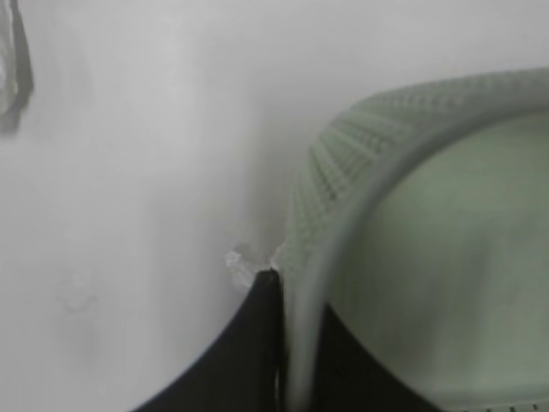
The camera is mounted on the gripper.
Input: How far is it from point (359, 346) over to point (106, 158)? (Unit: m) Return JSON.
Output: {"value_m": 0.155}
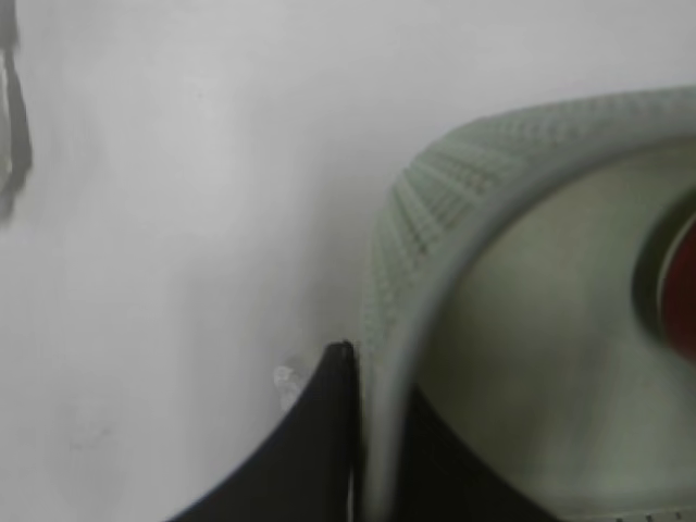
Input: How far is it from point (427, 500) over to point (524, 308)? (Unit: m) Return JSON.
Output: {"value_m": 0.105}
